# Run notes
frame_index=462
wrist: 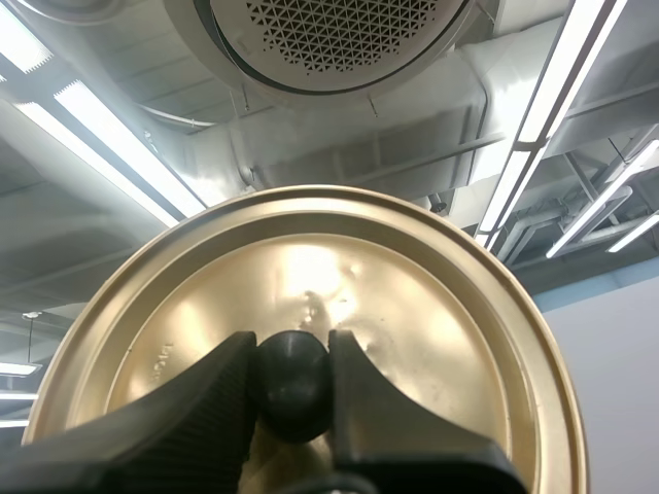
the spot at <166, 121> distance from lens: 212 cm
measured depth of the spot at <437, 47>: 136 cm
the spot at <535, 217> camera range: 363 cm
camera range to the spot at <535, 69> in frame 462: 187 cm
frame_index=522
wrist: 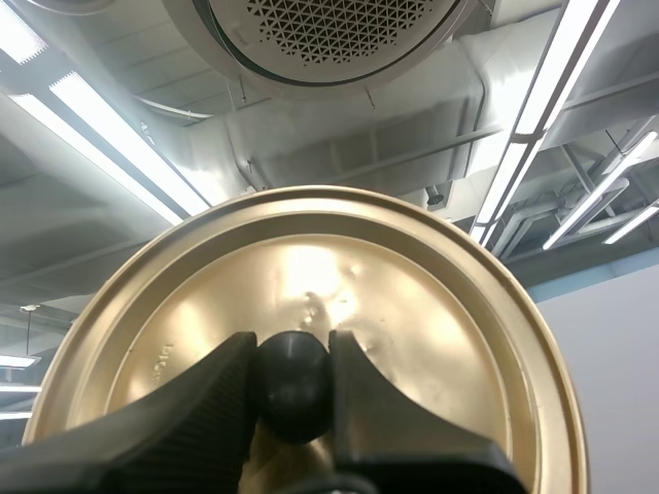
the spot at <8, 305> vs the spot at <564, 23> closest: the spot at <564, 23>
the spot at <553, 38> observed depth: 150 cm
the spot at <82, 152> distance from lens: 144 cm
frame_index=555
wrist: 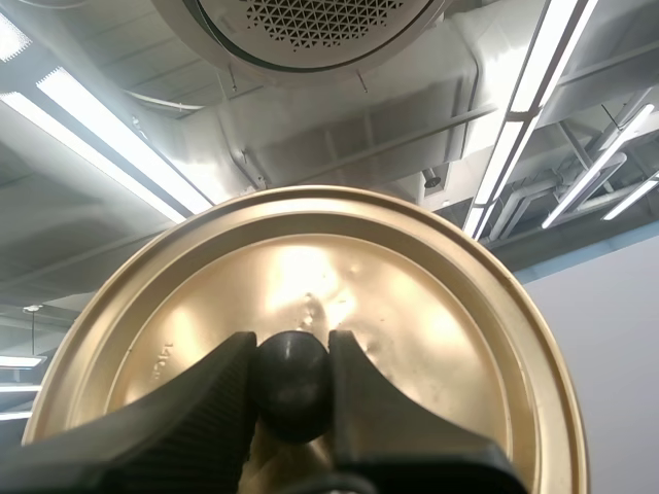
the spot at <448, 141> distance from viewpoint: 226 cm
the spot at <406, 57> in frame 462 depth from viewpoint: 135 cm
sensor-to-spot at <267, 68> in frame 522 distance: 127 cm
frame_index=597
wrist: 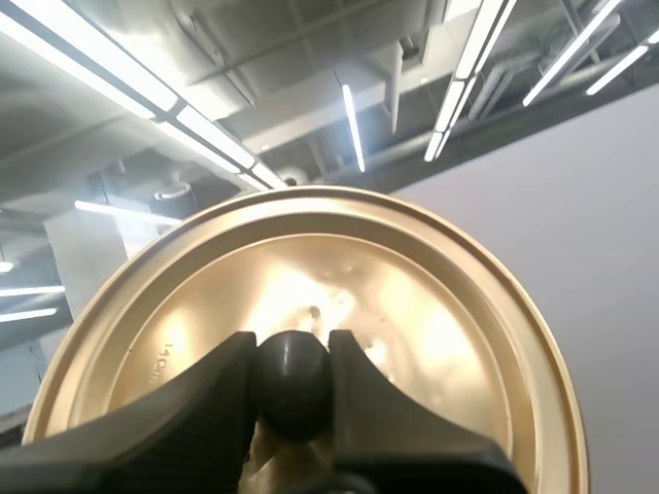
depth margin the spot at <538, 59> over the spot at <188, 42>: 161 cm
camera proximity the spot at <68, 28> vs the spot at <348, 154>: the spot at <68, 28>
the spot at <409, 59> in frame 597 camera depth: 271 cm
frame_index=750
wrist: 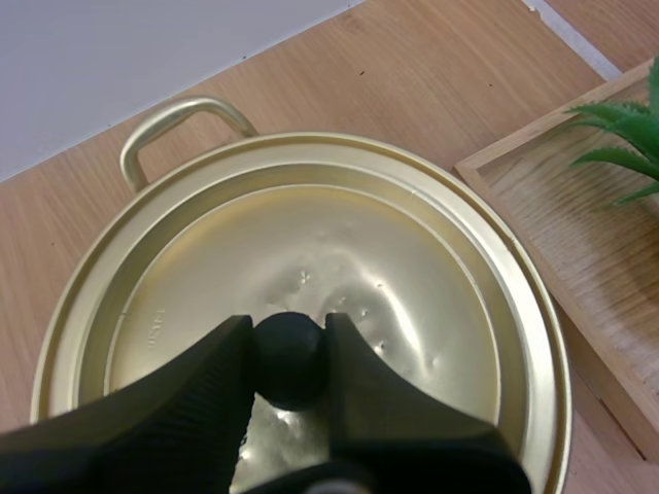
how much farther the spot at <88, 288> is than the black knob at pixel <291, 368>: 3 cm
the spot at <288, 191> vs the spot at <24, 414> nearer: the spot at <288, 191>
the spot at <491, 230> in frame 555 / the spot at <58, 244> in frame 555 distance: 376 cm
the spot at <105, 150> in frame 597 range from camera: 230 cm
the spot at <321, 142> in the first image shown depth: 196 cm
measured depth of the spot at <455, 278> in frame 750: 14 cm
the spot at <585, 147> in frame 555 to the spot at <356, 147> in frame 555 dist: 236 cm
